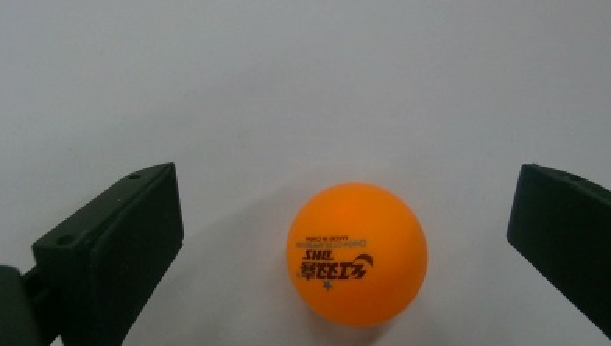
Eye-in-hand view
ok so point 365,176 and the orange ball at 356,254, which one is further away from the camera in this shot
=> Point 365,176.
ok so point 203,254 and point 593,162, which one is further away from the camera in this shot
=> Point 593,162.
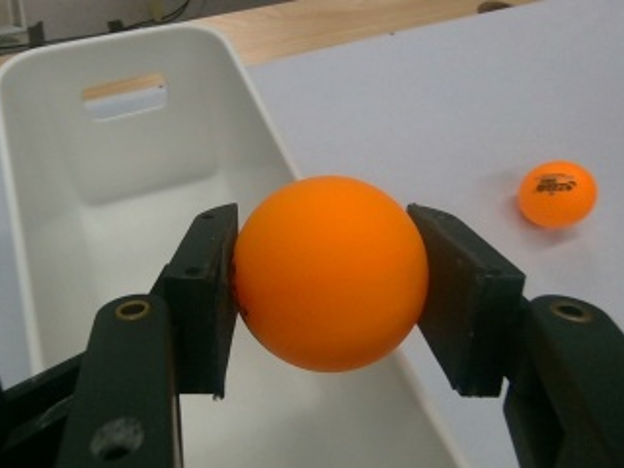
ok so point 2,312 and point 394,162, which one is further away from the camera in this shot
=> Point 394,162.
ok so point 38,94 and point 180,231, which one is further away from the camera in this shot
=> Point 180,231.
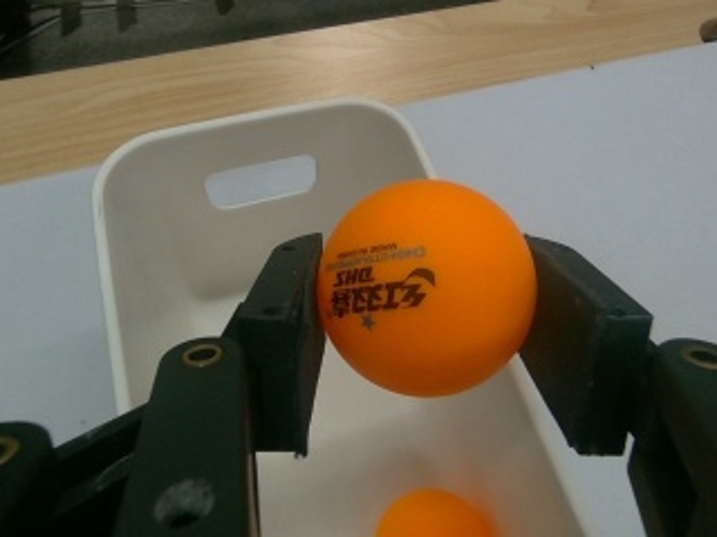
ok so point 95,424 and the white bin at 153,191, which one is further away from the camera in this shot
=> Point 95,424.
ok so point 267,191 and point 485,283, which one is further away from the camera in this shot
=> Point 267,191.
